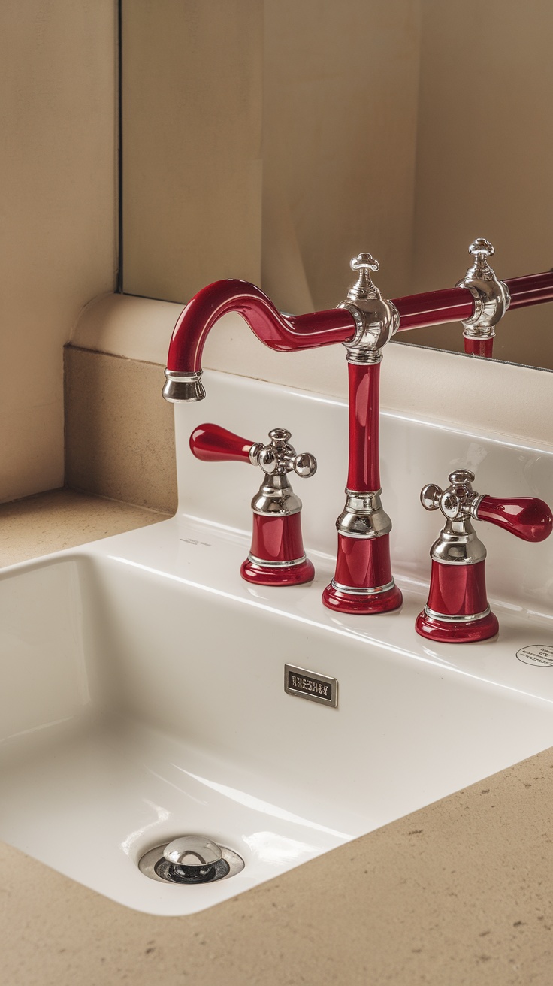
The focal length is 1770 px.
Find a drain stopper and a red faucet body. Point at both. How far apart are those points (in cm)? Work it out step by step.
Drain stopper: pixel (190, 861), depth ≈ 111.4 cm
Red faucet body: pixel (468, 556), depth ≈ 112.7 cm
Offset across the image ≈ 26.0 cm
Depth offset = 112.7 - 111.4 = 1.3 cm
Straight-line distance = √(offset across the image² + depth offset²) = √(26.0² + 1.3²) = 26.0 cm
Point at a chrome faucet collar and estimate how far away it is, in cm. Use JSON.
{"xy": [368, 315], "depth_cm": 110.6}
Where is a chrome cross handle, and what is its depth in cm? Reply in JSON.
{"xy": [489, 508], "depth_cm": 111.2}
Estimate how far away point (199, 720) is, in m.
1.25
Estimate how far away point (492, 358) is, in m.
1.20
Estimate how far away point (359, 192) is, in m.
1.29
